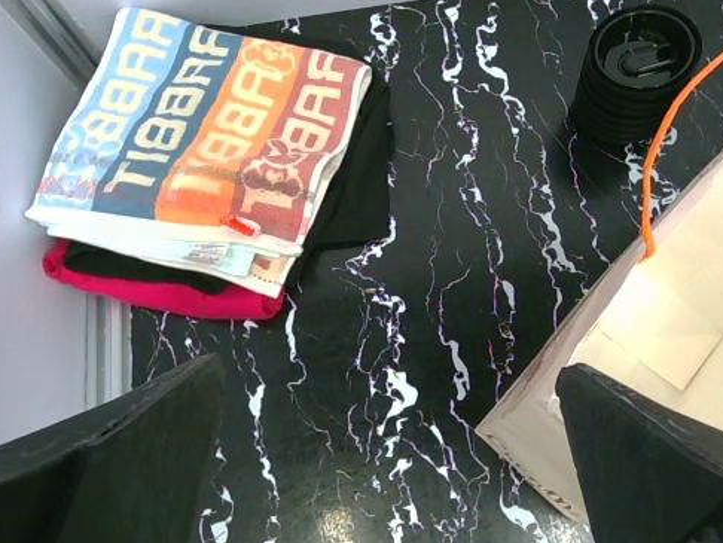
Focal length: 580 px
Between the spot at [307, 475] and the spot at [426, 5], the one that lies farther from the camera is the spot at [426, 5].
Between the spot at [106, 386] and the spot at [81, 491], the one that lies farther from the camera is the spot at [106, 386].
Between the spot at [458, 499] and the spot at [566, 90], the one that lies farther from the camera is the spot at [566, 90].
